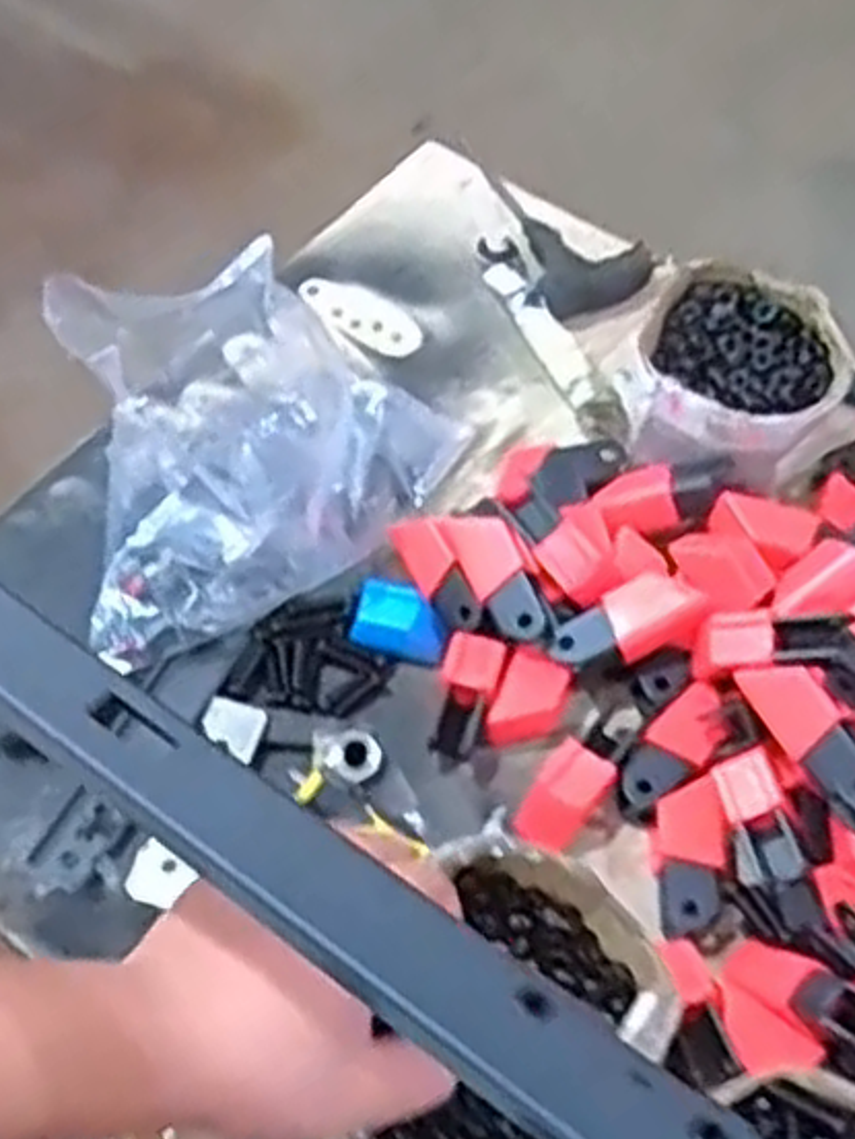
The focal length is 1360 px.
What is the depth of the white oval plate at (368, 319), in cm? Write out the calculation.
Endpoints: (303, 282), (419, 349)
Actual span ≈ 9.0 cm
Span in the image = √((419 - 303)² + (349 - 282)²) = 134 px
Depth = focal length × actual span / span in the image = 1360 × 9.0 / 134 = 91.3 cm
